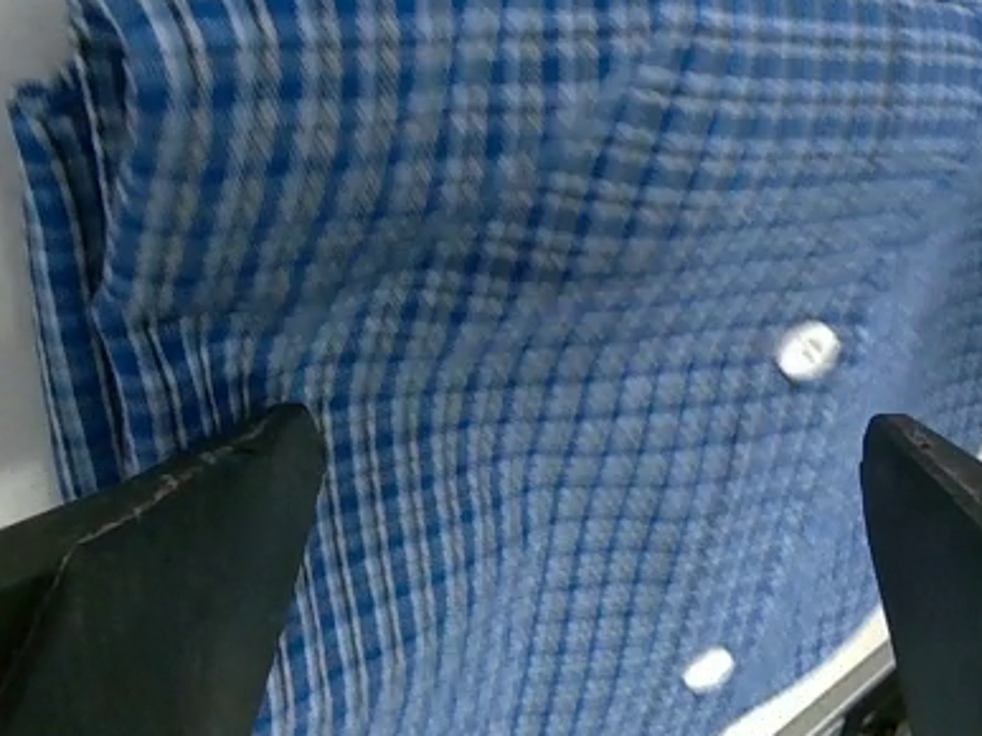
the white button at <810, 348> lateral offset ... right: 4.3 centimeters
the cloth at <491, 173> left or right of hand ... left
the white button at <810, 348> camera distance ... 20.0 centimeters
